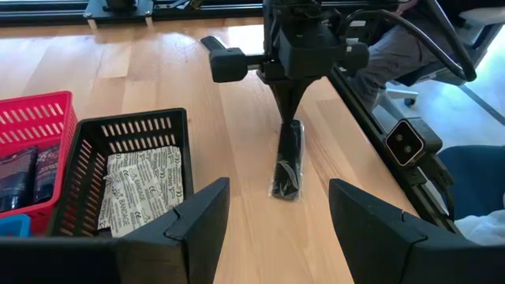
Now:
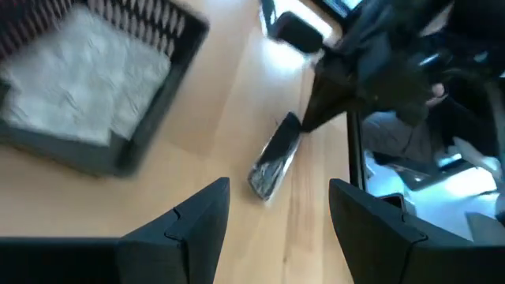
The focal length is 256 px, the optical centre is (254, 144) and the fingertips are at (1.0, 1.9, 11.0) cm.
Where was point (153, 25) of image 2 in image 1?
[153, 133]
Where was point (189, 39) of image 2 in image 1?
[178, 124]
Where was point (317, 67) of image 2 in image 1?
[261, 76]
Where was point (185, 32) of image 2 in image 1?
[172, 122]
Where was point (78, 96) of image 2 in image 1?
[142, 209]
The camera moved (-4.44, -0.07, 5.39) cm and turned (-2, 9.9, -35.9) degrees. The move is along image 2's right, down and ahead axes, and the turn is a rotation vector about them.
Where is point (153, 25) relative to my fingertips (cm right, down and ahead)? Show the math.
Match in image 1: (153, 133)
Lens distortion: small
With the camera's turn undone = (153, 133) rotated by (2, -9.9, 35.9) degrees = (132, 47)
Shift in y = 47 − 25 = 22 px
Pixels from centre = 47 − 144 = -97 px
Depth = (focal length × move down − pixels from centre × move ahead) ÷ shift = (256 × (-0.07) − (-97) × 5.39) ÷ 22 = (-17.92 − (-522.83)) ÷ 22 = 504.91 ÷ 22 = 23.0 cm
Right of the camera ≈ -9.2 cm
Down from the camera ≈ -10.8 cm
From the fingertips = (right, down, depth) − fingertips = (-9.2, -10.8, 23.0) − (1.0, 1.9, 11.0) = (-10.2, -12.7, 12.0) cm
Would the fingertips close on that exact spot? no
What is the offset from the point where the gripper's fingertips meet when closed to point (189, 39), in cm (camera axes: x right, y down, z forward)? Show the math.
Match in image 1: (178, 124)
Lens distortion: small
With the camera's turn undone = (178, 124) rotated by (2, -9.9, 35.9) degrees = (161, 56)
Shift in x = 161 − 189 = -28 px
Pixels from centre = 161 − 254 = -93 px
Depth = (focal length × move right − pixels from centre × move ahead) ÷ shift = (256 × (-4.44) − (-93) × 5.39) ÷ (-28) = (-1136.64 − (-501.27)) ÷ (-28) = -635.37 ÷ (-28) = 22.7 cm
Right of the camera = (x − centre x) × depth ÷ focal length = (189 − 254) × 22.7 ÷ 256 = -5.8 cm
Down from the camera = (y − centre y) × depth ÷ focal length = (39 − 144) × 22.7 ÷ 256 = -9.3 cm
From the fingertips = (right, down, depth) − fingertips = (-5.8, -9.3, 22.7) − (1.0, 1.9, 11.0) = (-6.8, -11.2, 11.7) cm
Would the fingertips close on that exact spot? no
